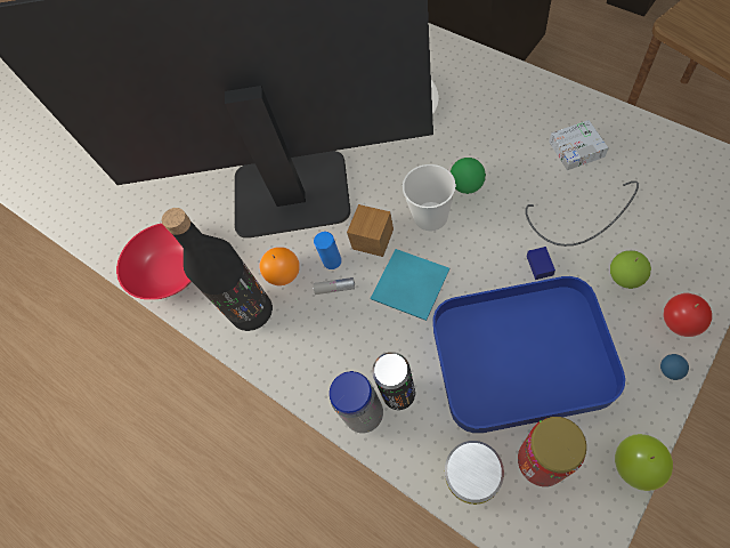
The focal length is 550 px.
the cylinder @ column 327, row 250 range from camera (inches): 36.9
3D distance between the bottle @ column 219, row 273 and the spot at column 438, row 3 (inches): 51.0
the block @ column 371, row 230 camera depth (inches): 37.5
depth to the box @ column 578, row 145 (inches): 39.8
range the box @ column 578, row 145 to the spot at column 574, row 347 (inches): 15.6
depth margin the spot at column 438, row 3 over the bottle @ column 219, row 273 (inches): 35.1
